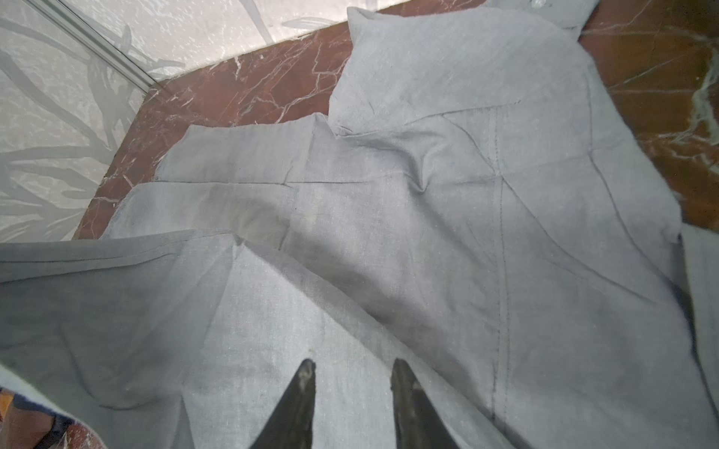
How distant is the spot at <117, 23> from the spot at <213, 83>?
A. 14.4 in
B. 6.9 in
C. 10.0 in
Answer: C.
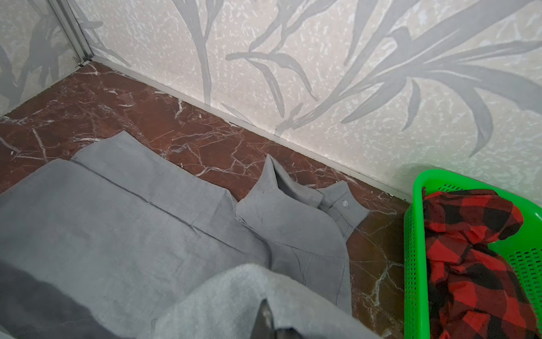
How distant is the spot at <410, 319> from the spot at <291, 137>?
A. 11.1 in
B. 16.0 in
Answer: B.
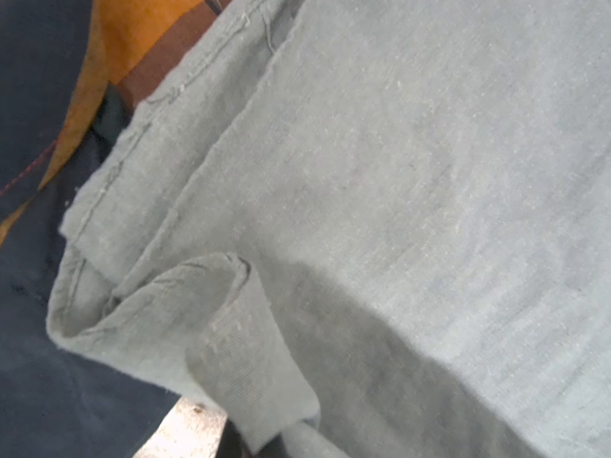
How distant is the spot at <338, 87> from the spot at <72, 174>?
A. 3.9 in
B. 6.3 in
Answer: A.
